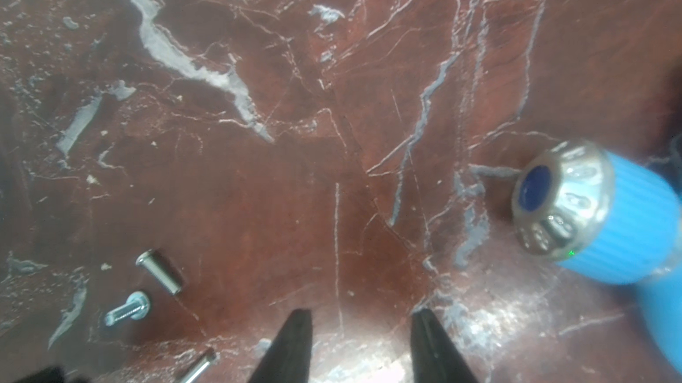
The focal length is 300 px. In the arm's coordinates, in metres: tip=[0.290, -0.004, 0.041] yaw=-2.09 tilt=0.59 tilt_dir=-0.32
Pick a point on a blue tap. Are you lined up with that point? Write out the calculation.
Blue tap: pixel (631, 223)
Going straight down, the gripper lands at: (371, 291)
Offset right in the image ≈ 0.075 m
Offset up in the image ≈ 0.032 m
Image right, in the arm's axes = (cos(yaw), sin(yaw)) = (cos(-2.09), sin(-2.09)) = (-0.496, -0.868)
Image up, in the arm's axes = (-sin(yaw), cos(yaw)) = (0.868, -0.496)
Move = offset right × image right + offset up × image up = 0.075 × (-0.496, -0.868) + 0.032 × (0.868, -0.496) = (-0.009, -0.081) m
Goal = tip + move = (0.290, -0.004) + (-0.009, -0.081) = (0.281, -0.085) m
Length of the move = √((-0.009)² + (-0.081)²) = 0.081 m
Lined up (within 0.02 m)? 0.081 ≥ 0.02, so no
